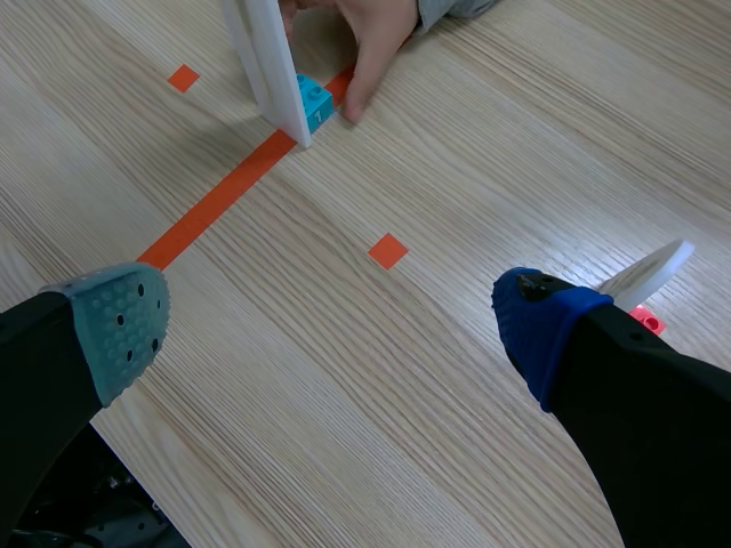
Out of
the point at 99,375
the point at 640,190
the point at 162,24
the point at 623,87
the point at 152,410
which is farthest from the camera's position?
the point at 162,24

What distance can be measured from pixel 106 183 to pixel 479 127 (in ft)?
0.91

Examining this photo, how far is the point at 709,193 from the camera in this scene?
30.0cm

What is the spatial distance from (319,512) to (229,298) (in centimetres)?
14.3

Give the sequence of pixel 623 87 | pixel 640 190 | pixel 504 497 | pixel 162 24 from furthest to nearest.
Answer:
pixel 162 24 → pixel 623 87 → pixel 640 190 → pixel 504 497

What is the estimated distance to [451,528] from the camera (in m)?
0.25

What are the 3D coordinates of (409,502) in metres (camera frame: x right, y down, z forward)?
(0.021, 0.133, 0.255)

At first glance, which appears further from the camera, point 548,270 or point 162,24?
point 162,24

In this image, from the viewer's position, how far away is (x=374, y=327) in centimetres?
28.6

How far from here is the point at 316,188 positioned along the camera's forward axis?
31.6cm

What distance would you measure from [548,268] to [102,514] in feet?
1.60

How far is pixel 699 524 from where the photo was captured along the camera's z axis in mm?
61

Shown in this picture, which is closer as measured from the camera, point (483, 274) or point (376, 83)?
point (483, 274)

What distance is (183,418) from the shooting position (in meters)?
0.28

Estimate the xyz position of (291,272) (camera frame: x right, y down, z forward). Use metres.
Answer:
(-0.054, 0.000, 0.299)

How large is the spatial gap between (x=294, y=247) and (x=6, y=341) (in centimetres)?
23.5

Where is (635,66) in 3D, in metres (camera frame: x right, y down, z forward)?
(0.199, -0.155, 0.332)

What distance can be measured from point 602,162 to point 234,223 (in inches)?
10.27

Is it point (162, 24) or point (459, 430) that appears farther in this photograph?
point (162, 24)

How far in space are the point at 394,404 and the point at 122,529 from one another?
378mm

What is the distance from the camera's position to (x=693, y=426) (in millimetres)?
62

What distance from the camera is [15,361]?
73mm

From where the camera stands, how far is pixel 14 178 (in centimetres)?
33.2
